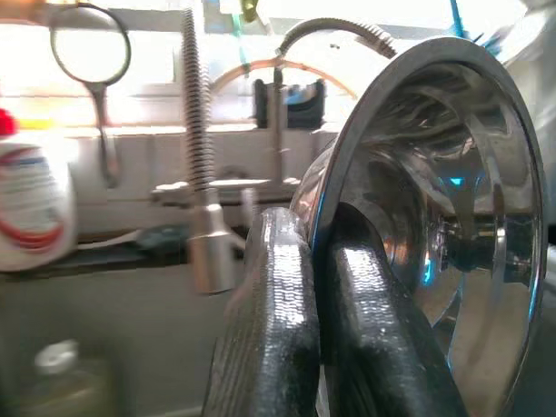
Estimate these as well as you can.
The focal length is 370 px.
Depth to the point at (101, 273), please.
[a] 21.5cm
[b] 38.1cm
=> b
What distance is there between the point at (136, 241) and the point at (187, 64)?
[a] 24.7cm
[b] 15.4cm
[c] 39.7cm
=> a
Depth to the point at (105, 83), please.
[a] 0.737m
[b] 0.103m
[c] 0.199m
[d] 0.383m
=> d
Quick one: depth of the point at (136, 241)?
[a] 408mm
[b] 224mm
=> a
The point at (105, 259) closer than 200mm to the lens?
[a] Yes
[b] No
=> b
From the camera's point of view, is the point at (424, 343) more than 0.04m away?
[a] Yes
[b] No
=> a
